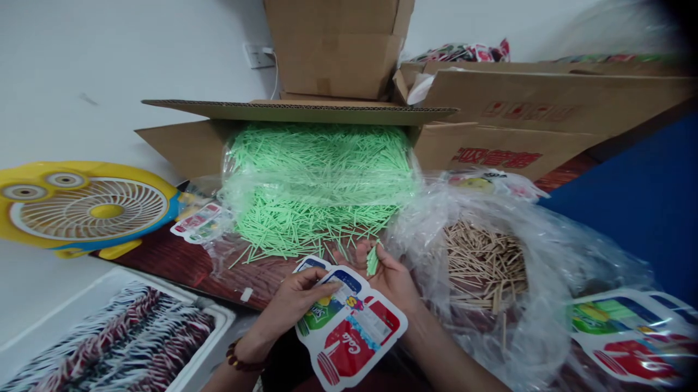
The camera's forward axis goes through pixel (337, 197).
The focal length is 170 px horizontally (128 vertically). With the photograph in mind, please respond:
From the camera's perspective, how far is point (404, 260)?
1.279 ft

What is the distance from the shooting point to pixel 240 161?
47.1 cm

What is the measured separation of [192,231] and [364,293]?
48.5 cm

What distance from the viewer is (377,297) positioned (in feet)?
0.771

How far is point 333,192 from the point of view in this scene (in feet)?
1.427

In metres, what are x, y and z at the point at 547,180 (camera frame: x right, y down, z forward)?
(0.881, -0.095, 0.719)

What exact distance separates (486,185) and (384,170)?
1.071ft

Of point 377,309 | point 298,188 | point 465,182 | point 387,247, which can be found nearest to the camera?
point 377,309

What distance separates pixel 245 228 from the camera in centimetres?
45.9

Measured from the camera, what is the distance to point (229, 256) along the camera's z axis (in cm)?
42.0

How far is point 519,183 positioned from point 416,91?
0.470 metres

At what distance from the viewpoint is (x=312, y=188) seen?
0.468 meters

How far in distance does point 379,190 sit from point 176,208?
1.825ft

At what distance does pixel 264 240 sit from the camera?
437 mm

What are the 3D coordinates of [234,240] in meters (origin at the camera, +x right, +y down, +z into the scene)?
(-0.258, 0.145, 0.428)

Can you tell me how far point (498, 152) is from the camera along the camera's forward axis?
52.9 centimetres

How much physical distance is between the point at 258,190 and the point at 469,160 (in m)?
0.690

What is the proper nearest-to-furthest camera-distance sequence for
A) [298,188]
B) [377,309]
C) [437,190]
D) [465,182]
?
[377,309] → [437,190] → [298,188] → [465,182]

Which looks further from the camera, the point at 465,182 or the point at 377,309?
the point at 465,182

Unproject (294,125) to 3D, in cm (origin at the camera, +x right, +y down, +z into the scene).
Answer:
(-13.3, -29.2, 52.2)

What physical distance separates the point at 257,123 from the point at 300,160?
0.218 meters

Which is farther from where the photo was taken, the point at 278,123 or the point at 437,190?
the point at 278,123
